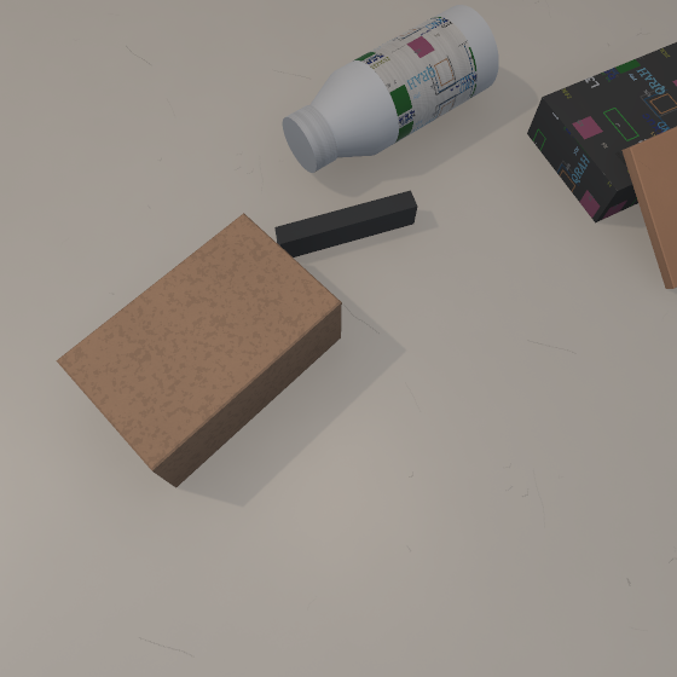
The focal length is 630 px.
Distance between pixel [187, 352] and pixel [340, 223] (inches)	4.0 inches
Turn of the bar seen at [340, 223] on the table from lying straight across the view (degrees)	18 degrees
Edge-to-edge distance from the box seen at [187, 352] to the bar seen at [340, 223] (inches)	0.4 inches
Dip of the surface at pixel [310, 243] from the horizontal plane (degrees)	90 degrees
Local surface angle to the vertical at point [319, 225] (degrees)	89 degrees
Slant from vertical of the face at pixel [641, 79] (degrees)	90 degrees
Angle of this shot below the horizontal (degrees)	67 degrees
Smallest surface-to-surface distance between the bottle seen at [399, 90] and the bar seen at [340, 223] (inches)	0.9 inches
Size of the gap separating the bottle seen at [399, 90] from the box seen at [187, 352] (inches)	2.0 inches
